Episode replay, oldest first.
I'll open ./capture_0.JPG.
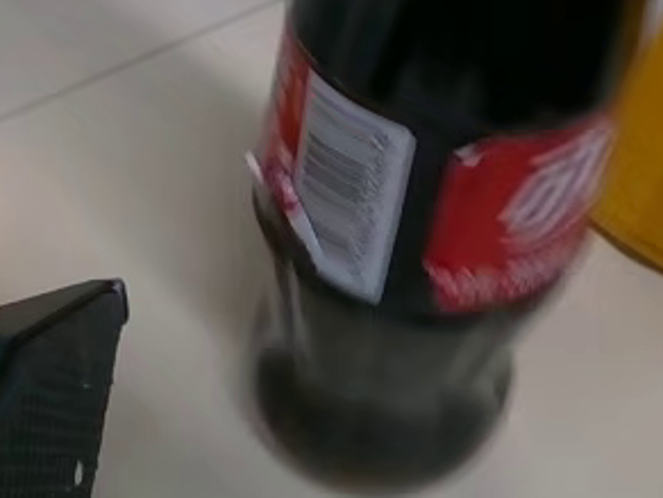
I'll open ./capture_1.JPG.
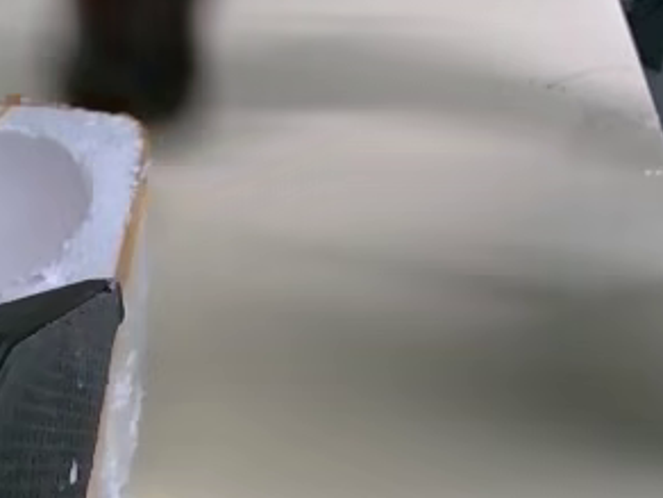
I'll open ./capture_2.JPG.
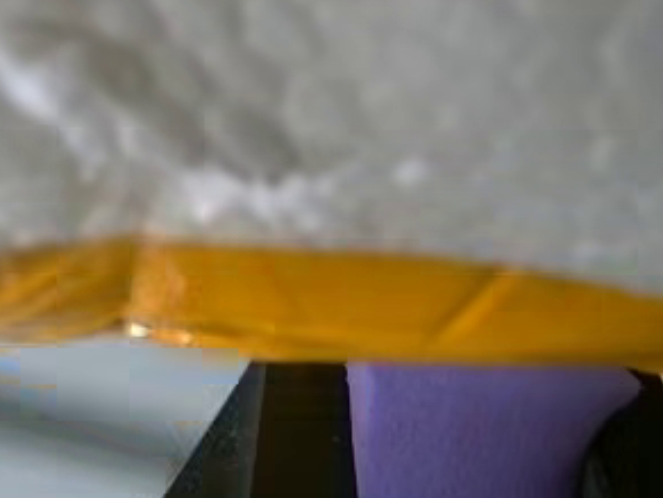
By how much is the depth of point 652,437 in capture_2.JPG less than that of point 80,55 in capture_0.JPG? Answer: 19.7 centimeters
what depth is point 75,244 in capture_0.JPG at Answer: around 22.5 centimeters
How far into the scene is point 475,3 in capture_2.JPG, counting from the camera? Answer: around 4.9 centimeters
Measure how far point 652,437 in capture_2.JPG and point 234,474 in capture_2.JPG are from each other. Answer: around 3.3 centimeters
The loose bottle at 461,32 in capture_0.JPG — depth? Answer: around 11.7 centimeters
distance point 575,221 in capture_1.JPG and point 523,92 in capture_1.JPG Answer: around 11.5 centimeters
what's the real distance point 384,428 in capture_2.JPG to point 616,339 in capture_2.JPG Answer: around 1.9 centimeters
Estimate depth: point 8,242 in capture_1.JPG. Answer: around 24.6 centimeters
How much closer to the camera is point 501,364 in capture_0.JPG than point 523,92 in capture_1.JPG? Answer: 28.6 centimeters
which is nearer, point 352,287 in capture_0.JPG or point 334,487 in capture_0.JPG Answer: point 352,287 in capture_0.JPG
